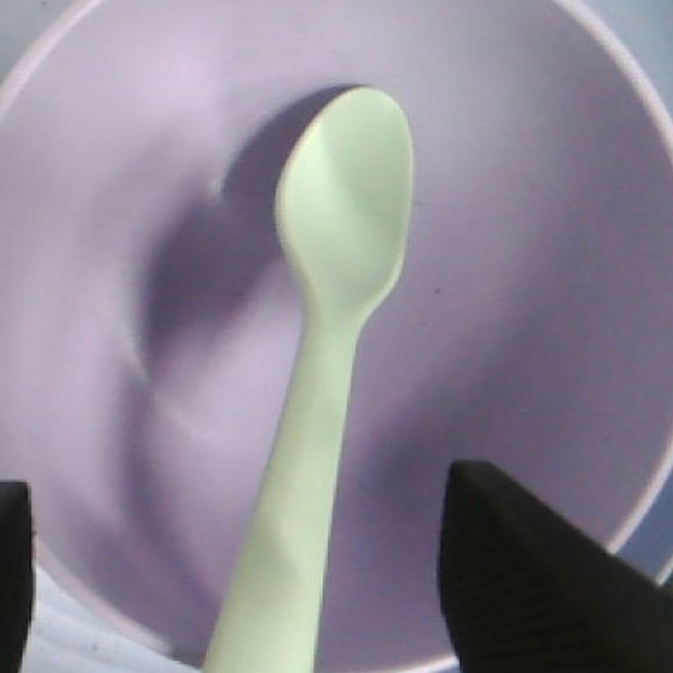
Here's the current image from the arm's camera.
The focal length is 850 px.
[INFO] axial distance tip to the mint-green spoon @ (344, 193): 7.8 cm
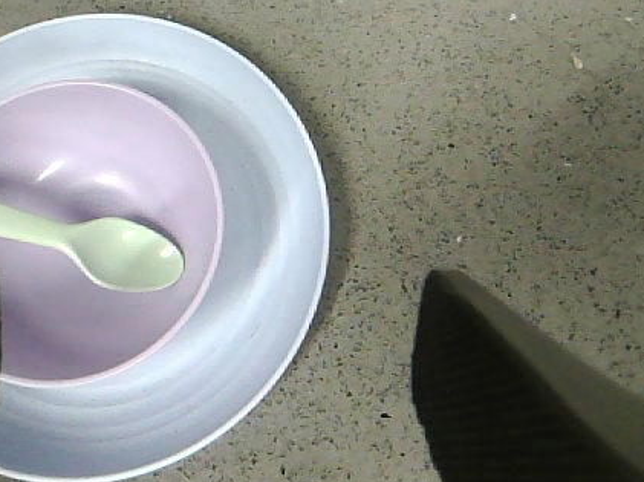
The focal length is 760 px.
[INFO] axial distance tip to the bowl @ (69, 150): 24.6 cm
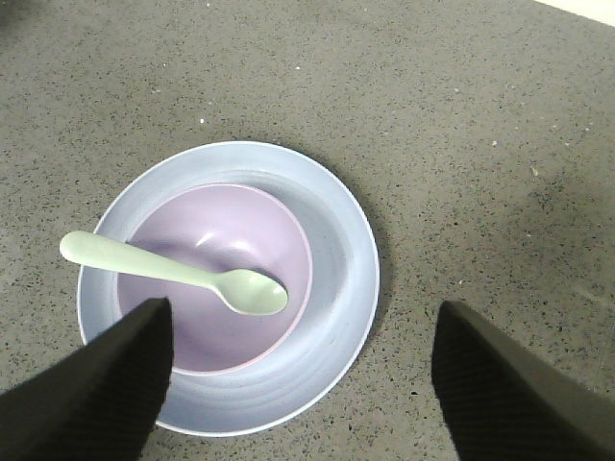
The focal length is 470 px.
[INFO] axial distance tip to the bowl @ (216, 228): 24.5 cm
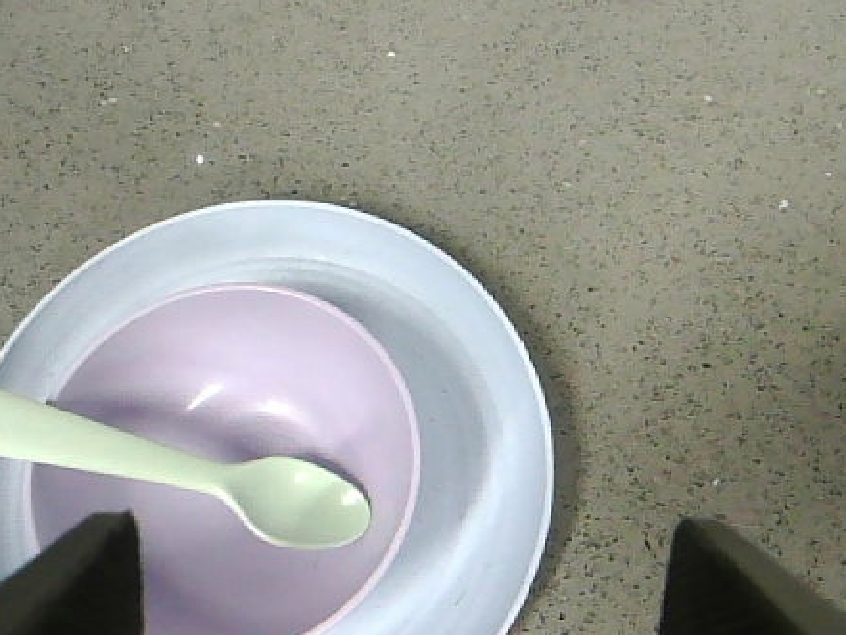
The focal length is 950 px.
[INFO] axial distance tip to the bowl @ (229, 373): 24.5 cm
